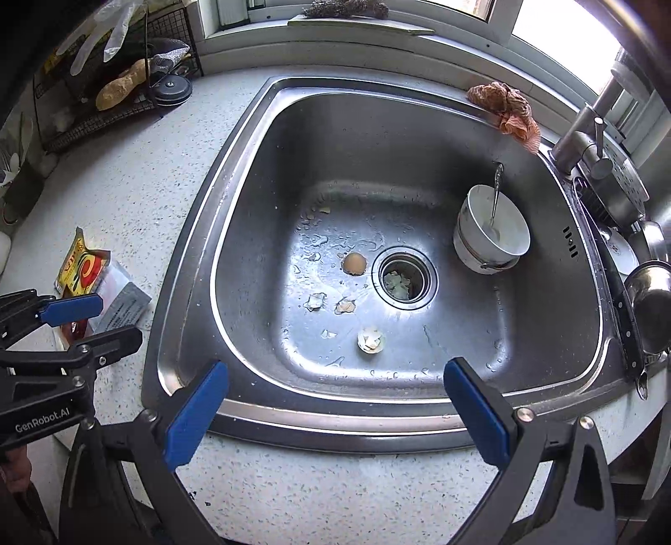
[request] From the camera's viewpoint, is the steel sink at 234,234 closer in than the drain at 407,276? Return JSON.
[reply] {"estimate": true}
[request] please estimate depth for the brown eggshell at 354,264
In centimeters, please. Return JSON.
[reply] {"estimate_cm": 38}
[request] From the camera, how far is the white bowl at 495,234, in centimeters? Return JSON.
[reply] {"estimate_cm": 34}
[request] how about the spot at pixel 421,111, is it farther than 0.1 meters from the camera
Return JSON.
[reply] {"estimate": true}
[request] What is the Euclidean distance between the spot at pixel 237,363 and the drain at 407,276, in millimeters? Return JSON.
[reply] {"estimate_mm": 309}
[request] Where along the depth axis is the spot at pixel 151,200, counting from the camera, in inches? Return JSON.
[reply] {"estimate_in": 7}
